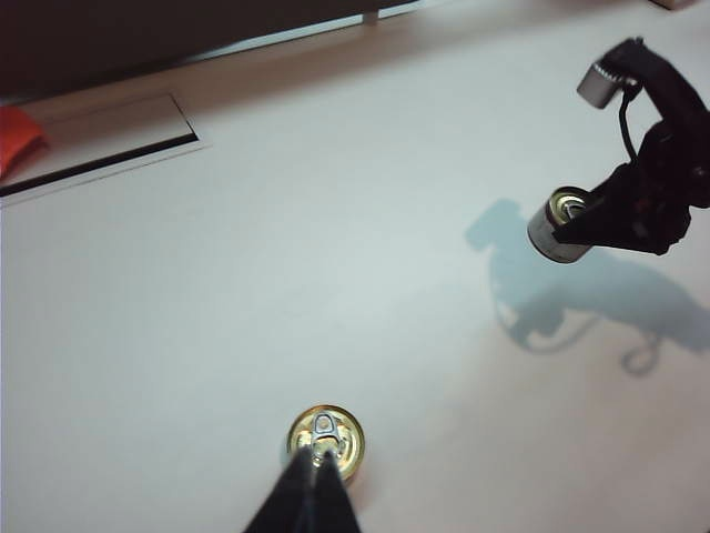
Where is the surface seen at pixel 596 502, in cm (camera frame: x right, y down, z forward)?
(17.3, 17.5, 37.8)

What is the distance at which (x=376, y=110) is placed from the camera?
63.5cm

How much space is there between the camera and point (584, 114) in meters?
0.669

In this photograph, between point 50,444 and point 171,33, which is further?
point 171,33

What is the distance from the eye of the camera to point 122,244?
18.86 inches

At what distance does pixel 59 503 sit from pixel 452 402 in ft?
0.968

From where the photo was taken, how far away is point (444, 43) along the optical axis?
74.2cm

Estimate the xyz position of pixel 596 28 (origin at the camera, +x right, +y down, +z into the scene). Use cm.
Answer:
(37.1, -38.3, 80.9)

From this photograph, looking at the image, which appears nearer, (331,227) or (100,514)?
(100,514)

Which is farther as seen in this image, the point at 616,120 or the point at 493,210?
the point at 616,120

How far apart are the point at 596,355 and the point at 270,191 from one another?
1.172ft

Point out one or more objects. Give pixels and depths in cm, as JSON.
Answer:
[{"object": "held can", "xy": [557, 224], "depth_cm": 39.9}]

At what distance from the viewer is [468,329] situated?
1.503 ft

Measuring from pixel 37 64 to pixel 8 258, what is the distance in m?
0.231

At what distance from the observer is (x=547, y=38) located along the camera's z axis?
30.64 inches

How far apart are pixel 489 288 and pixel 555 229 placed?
0.106 metres

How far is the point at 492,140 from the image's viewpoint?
2.038 ft

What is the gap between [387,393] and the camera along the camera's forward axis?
0.415 metres
